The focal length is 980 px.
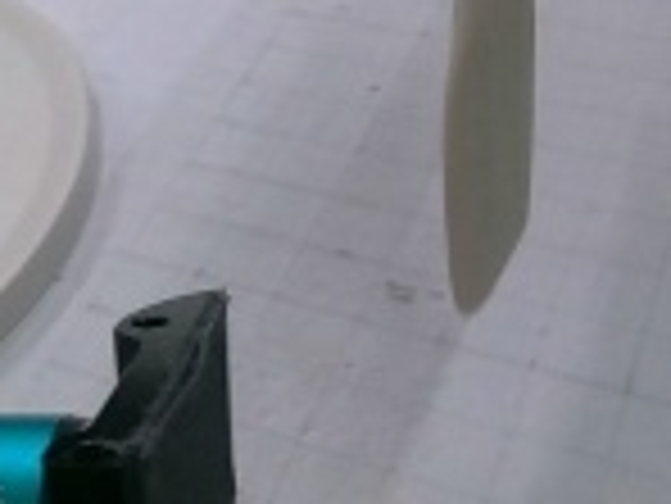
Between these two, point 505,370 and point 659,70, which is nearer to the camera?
point 505,370

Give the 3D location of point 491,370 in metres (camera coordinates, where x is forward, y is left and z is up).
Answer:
(0.244, -0.039, -0.030)

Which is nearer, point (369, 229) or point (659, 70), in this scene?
point (369, 229)

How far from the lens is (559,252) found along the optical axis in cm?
26.7

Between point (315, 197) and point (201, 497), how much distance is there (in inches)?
7.89

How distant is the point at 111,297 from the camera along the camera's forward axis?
270mm

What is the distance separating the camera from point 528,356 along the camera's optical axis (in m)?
0.24

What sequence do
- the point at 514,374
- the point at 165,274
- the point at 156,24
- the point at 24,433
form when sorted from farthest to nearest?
the point at 156,24, the point at 165,274, the point at 514,374, the point at 24,433

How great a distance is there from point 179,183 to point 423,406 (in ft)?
0.35

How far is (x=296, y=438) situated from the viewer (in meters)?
0.24

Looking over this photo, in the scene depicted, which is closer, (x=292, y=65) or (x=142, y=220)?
(x=142, y=220)

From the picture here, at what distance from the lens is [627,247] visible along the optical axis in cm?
26.5

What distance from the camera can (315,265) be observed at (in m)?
0.27

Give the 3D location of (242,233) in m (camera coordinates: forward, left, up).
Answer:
(0.281, 0.026, 0.005)

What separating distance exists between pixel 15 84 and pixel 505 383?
0.603ft

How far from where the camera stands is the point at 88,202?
0.29m

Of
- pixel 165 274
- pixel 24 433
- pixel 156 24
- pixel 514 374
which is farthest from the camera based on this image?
pixel 156 24

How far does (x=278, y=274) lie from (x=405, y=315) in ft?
0.12

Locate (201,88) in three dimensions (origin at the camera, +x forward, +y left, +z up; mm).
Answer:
(324, 43, 53)

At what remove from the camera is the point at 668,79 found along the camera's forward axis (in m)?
0.31

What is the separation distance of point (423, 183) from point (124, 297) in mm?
91

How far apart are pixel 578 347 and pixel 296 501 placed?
0.08m

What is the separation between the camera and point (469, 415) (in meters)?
0.24
